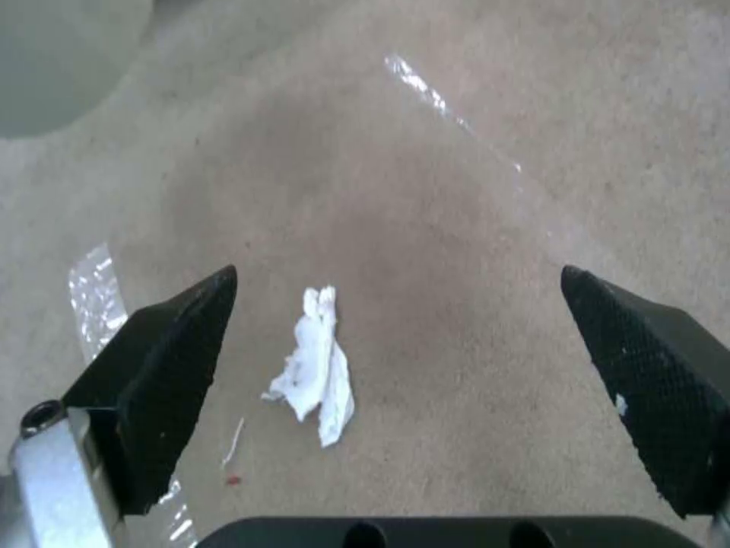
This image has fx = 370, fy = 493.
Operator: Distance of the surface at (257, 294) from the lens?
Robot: 15.1in
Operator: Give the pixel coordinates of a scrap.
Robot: (318, 364)
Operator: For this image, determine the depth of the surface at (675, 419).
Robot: 3.0in
